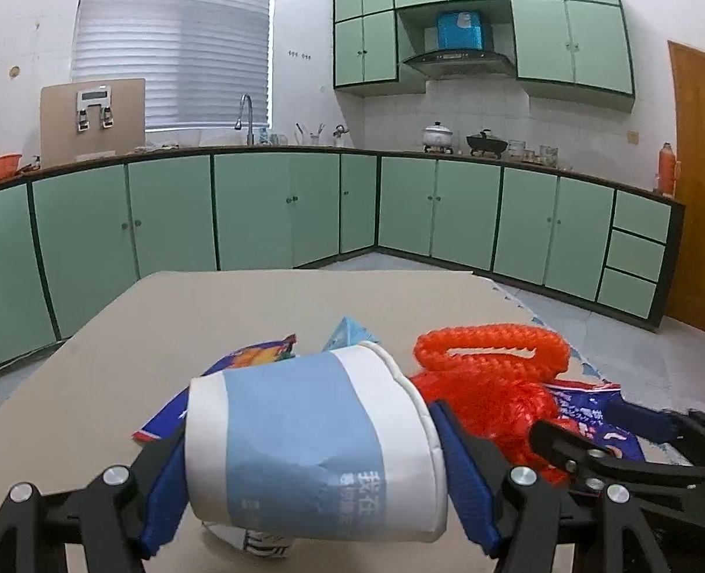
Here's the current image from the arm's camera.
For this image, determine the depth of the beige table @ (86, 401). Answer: Approx. 0.228 metres.
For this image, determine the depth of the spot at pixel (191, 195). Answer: Approx. 1.514 metres.
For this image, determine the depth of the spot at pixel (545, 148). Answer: Approx. 1.874 metres.
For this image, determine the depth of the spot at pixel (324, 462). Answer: Approx. 0.089 metres.
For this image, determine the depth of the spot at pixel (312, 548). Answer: Approx. 0.142 metres.
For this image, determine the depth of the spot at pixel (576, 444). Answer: Approx. 0.129 metres.
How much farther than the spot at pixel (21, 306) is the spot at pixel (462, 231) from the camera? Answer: Approx. 1.311 metres.
